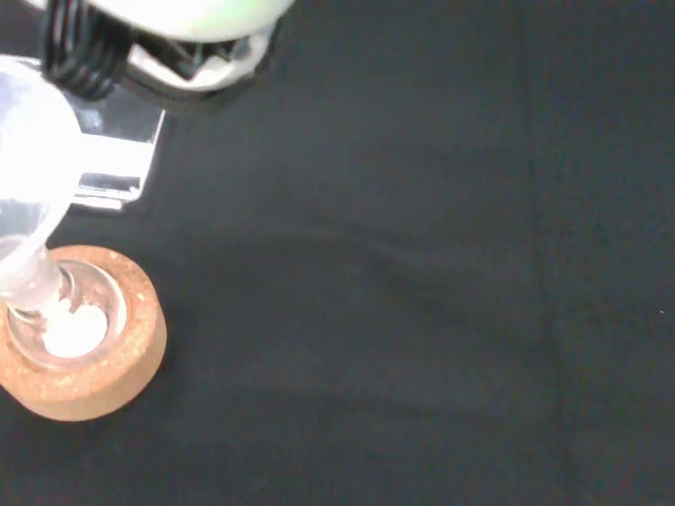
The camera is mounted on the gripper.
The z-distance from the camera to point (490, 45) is 46.4 centimetres.
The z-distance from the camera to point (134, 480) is 29.7 centimetres.
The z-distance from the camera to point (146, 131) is 39.9 centimetres.
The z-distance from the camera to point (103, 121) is 40.0 centimetres.
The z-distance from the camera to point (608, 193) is 40.5 centimetres.
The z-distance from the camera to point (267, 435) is 31.2 centimetres.
